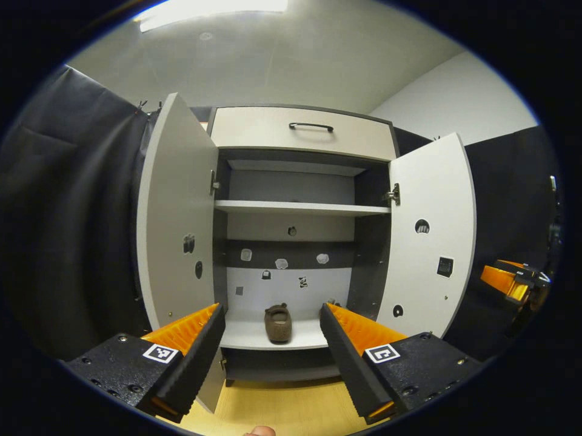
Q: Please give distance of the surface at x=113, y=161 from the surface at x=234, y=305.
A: About 82 cm, straight-line.
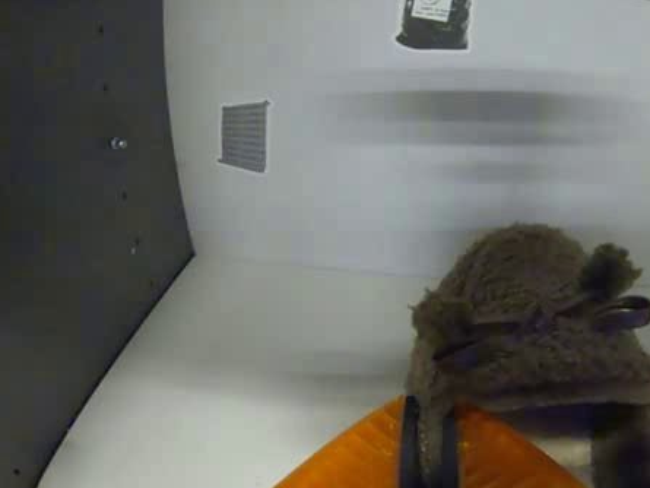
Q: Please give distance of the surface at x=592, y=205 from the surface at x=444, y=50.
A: About 13 cm, straight-line.
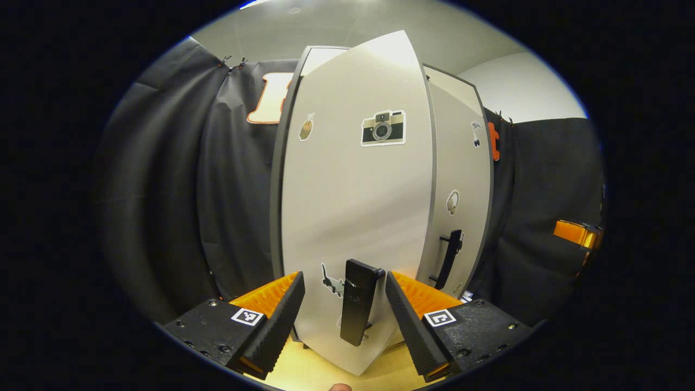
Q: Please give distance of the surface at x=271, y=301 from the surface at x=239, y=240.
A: About 63 cm, straight-line.
